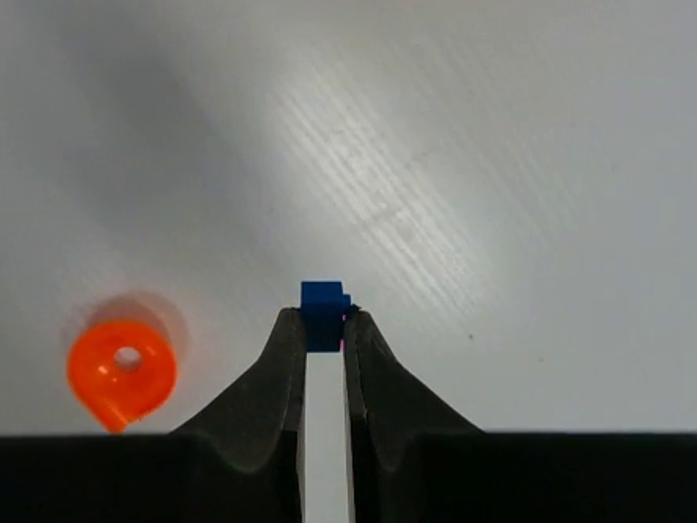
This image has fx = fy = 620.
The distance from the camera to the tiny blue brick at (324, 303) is 0.14 m.
